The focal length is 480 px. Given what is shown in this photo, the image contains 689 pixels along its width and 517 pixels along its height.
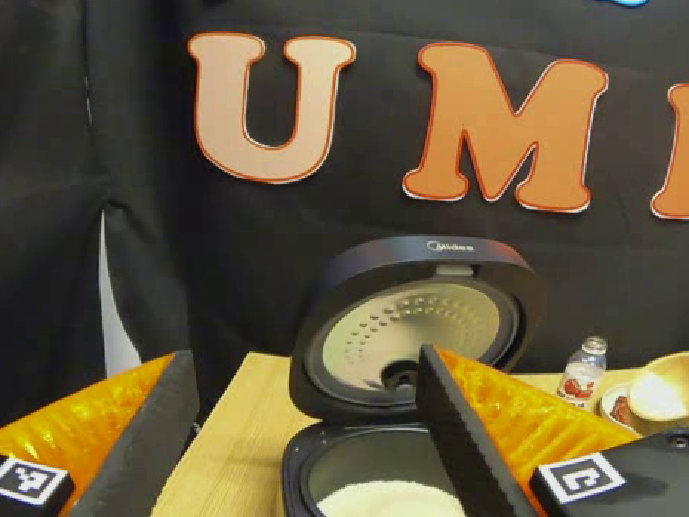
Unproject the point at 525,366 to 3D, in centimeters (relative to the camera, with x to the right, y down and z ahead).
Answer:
(37.2, 26.8, 91.8)

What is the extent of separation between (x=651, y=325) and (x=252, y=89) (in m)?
0.982

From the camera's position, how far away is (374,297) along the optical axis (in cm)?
39.0

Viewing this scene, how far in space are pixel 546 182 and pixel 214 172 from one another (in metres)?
0.629

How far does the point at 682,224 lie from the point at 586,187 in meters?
0.245

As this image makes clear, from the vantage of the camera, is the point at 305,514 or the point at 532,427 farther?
the point at 305,514

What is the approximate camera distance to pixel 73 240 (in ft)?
2.830

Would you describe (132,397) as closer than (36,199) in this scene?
Yes

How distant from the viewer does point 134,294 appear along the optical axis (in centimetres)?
102.5

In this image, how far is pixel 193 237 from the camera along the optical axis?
0.991 metres

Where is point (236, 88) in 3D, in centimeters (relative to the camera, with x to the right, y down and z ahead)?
(-20.2, -36.0, 81.7)

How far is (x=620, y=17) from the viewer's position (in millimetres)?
652

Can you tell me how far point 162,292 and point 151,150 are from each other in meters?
0.377

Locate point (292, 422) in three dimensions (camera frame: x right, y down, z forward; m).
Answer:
(-0.075, 0.305, 0.724)

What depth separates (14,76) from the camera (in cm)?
61.1

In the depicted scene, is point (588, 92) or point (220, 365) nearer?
point (588, 92)

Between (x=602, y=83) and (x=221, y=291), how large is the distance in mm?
889

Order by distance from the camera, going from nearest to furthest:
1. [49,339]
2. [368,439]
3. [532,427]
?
[532,427]
[368,439]
[49,339]

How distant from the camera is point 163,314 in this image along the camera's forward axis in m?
1.070

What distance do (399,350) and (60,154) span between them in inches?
29.60

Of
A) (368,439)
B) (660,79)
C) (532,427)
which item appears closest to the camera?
(532,427)

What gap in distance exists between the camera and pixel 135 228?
0.978m

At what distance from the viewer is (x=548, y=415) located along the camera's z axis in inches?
4.34
